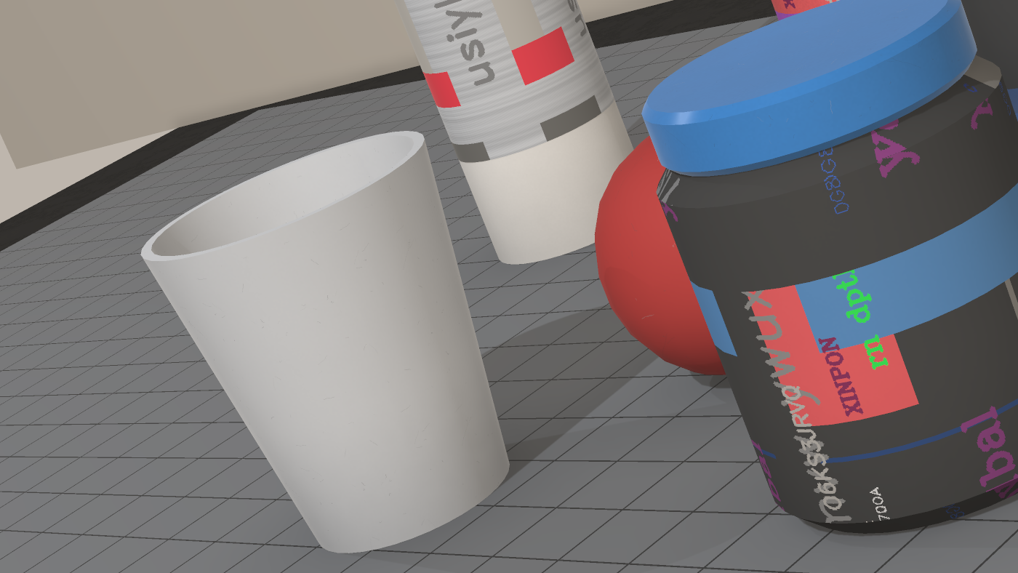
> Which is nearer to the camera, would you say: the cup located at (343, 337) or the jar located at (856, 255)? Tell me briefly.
It's the jar.
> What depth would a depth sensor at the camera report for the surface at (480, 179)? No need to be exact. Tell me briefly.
Around 85 centimetres.
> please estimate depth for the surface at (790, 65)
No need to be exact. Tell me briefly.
Approximately 51 centimetres.
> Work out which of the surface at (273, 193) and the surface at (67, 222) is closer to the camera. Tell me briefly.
Closer: the surface at (273, 193)
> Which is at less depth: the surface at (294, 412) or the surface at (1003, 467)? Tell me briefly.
the surface at (1003, 467)
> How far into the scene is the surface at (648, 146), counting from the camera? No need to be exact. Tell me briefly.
About 64 centimetres.
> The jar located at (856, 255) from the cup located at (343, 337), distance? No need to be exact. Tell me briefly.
The distance is about 16 centimetres.
